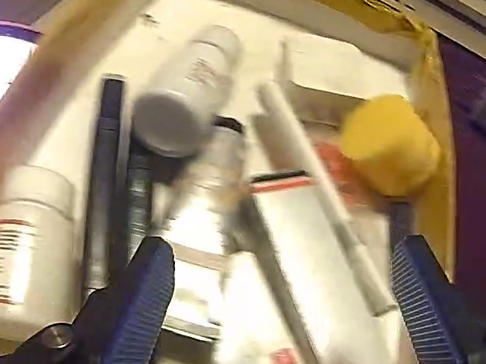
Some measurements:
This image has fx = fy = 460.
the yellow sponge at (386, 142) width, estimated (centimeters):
3.9
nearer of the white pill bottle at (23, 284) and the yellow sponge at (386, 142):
white pill bottle
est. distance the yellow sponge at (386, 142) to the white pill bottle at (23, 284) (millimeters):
158
